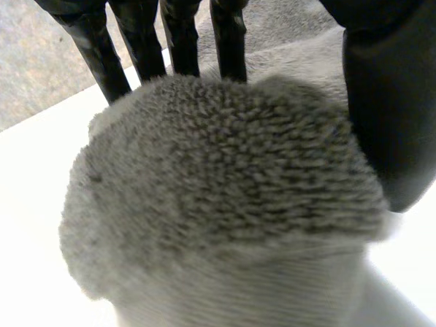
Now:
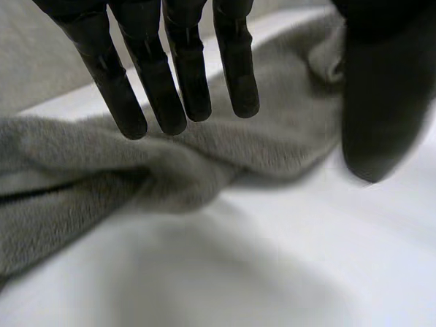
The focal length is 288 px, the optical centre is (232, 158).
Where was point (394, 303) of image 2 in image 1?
out of view
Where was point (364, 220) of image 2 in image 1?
out of view
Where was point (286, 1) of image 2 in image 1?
out of view
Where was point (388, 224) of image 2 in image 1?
out of view
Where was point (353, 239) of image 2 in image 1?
out of view
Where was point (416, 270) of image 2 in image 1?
out of view
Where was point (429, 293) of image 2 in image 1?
out of view
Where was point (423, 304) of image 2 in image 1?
out of view
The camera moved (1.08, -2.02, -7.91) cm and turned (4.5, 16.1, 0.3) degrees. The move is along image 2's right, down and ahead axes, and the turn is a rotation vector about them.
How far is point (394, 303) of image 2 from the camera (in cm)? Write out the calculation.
Same point in image 1: out of view, so can't triangulate
Depth ≈ 16.0 cm
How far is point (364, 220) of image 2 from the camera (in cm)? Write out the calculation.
Same point in image 1: out of view, so can't triangulate
Depth ≈ 20.9 cm
